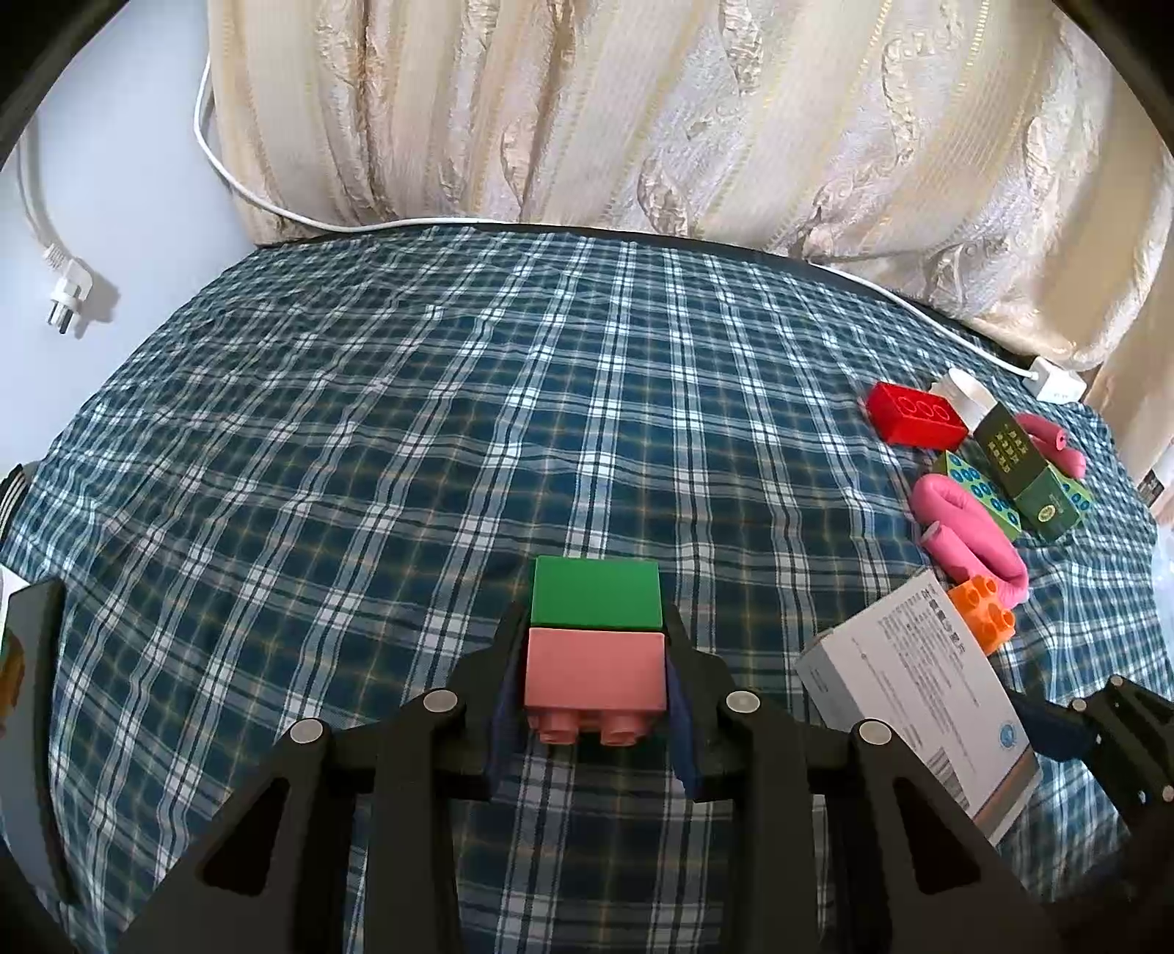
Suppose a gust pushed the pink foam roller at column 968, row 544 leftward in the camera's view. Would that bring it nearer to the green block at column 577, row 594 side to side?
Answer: yes
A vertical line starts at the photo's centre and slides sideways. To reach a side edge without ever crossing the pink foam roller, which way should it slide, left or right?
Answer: left
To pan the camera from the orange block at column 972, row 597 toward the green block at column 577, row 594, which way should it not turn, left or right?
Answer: right
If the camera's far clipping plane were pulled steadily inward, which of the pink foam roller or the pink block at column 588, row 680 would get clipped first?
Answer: the pink foam roller
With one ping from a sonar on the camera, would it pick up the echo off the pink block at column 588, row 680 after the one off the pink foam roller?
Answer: no
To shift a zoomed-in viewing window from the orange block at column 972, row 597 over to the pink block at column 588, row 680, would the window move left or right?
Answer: left
